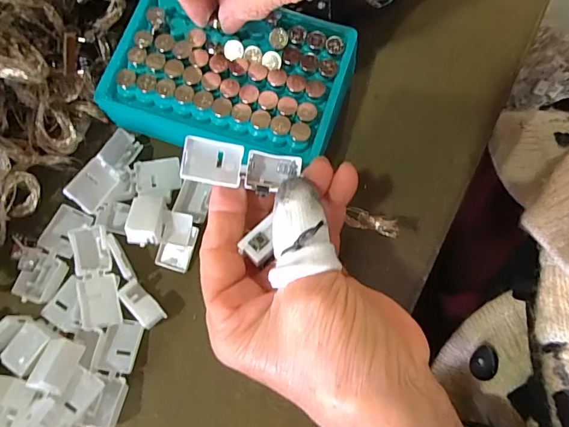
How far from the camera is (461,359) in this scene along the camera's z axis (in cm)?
27.6

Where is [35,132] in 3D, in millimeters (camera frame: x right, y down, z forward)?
(-142, -46, 237)

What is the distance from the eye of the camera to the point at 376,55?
28.5 centimetres

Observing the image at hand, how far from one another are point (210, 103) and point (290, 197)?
86mm

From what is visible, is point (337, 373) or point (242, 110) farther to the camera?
point (242, 110)

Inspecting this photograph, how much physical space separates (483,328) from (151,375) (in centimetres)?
20.5

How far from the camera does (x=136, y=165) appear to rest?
9.87 inches

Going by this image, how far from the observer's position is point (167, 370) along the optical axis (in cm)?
23.2

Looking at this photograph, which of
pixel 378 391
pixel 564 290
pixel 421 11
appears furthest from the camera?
pixel 421 11

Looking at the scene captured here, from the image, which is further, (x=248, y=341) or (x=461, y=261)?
(x=461, y=261)

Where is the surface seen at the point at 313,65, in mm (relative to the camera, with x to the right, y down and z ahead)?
(17, -86, 241)

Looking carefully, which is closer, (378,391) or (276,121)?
(378,391)

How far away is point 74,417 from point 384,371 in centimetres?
15.4

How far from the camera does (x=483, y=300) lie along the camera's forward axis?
26.8 cm

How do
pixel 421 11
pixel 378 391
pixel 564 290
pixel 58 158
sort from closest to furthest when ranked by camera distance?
pixel 378 391
pixel 564 290
pixel 58 158
pixel 421 11

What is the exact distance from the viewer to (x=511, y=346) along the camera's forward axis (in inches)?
9.85

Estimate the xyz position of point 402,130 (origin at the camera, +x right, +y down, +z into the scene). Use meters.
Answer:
(0.077, -0.055, 0.273)

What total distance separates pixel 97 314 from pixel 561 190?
25.3 centimetres

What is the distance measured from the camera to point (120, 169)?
0.24 metres

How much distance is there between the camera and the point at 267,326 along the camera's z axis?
0.17 metres

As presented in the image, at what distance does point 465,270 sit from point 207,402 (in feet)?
0.66

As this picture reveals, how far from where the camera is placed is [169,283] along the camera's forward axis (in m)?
0.24

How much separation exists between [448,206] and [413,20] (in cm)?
13.7
